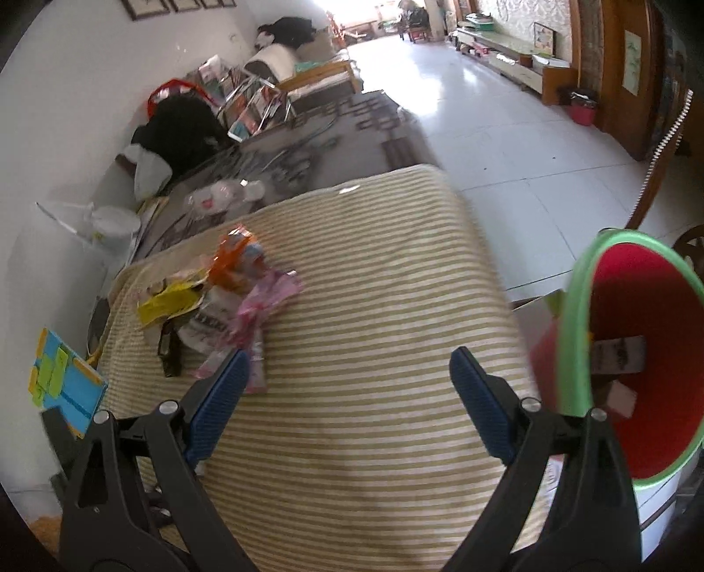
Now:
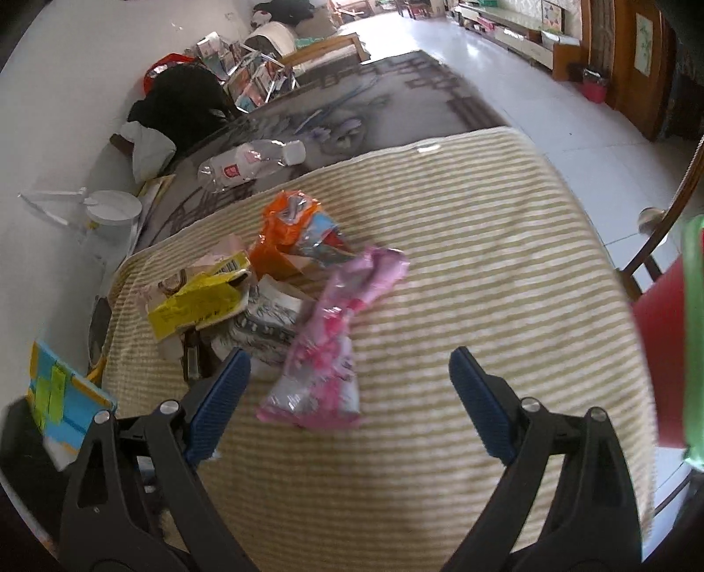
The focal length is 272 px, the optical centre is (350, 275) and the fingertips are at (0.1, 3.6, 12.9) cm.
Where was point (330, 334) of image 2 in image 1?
[244, 327]
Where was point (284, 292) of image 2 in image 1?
[225, 297]
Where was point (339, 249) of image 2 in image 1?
[260, 269]
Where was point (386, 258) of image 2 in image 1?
[282, 277]
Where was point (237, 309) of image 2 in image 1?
[194, 306]
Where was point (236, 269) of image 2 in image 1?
[198, 279]
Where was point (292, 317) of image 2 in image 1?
[228, 315]
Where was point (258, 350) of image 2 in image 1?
[207, 336]
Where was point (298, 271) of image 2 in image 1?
[236, 283]
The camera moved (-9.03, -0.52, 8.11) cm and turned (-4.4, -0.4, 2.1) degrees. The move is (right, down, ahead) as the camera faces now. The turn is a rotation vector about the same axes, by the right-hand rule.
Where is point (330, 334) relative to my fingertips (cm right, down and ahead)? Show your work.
Same point in image 1: (244, 327)
Lens distortion: too large to triangulate
Depth by eye: about 18.0 cm
Right of the camera = (x - centre x) * depth / focal length = (330 - 350) * 18.0 / 272 = -1.3 cm
Down from the camera = (y - centre y) * depth / focal length = (334 - 275) * 18.0 / 272 = 3.9 cm
Offset = (right, down, depth) - fingertips = (-1.3, 3.9, 18.0) - (0.1, 3.6, 12.9) = (-1.4, 0.3, 5.1) cm
If I closed now, would that point be between the fingertips? no
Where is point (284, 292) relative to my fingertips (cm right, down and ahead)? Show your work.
Same point in image 1: (225, 297)
Lens distortion: too large to triangulate
Depth by eye: about 19.9 cm
Right of the camera = (x - centre x) * depth / focal length = (284 - 350) * 19.9 / 272 = -4.8 cm
Down from the camera = (y - centre y) * depth / focal length = (292 - 275) * 19.9 / 272 = 1.2 cm
Offset = (right, down, depth) - fingertips = (-4.8, 1.2, 19.9) - (0.1, 3.6, 12.9) = (-4.9, -2.4, 7.0) cm
If I closed now, would that point be between the fingertips? no
